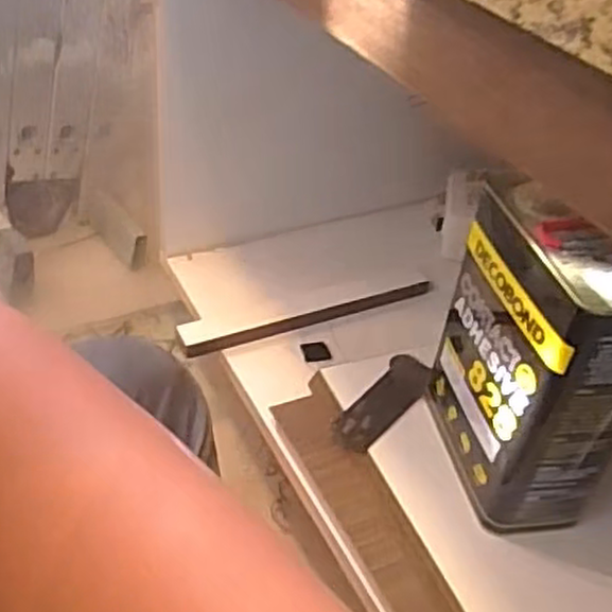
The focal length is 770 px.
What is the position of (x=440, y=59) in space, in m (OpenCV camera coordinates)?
(0.070, -0.131, 0.419)

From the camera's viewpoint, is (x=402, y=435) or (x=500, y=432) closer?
(x=500, y=432)

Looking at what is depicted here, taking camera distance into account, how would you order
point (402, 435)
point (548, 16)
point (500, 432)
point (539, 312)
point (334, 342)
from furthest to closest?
point (334, 342) > point (402, 435) > point (500, 432) > point (539, 312) > point (548, 16)

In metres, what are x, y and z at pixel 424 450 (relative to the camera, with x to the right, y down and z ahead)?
(0.105, 0.130, 0.718)

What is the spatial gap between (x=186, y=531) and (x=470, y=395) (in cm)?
49.6

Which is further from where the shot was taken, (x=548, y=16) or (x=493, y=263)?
(x=493, y=263)

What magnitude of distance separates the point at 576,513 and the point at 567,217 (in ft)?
0.817

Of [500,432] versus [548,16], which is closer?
[548,16]

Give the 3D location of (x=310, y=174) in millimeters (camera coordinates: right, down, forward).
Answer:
(4, -225, 1325)

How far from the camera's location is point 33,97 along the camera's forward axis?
3.702 ft

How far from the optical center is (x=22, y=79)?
3.648 ft

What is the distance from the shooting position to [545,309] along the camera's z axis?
55.1 centimetres

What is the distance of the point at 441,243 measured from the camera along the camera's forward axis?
1.034m

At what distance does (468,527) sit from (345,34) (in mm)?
416

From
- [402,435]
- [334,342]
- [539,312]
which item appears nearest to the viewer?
[539,312]

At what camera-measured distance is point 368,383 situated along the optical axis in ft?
2.583

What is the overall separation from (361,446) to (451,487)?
88mm

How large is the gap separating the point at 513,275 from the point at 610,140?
26.3 cm

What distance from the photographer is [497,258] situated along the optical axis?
616 mm

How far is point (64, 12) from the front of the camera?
1068mm

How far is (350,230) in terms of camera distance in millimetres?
1095

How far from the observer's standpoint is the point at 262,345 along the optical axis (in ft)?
2.895

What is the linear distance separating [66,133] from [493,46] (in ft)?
3.072
